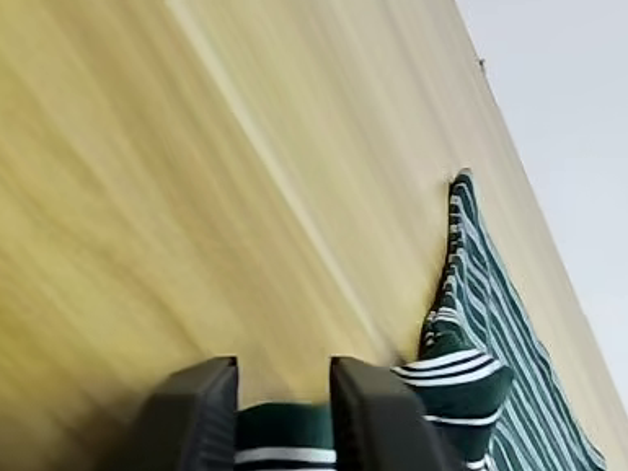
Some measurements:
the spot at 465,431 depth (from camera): 6.1 inches
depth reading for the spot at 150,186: 4.2 inches
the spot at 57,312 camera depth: 3.0 inches
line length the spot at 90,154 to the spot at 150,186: 0.6 inches
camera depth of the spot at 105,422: 3.0 inches
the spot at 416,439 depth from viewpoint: 2.6 inches
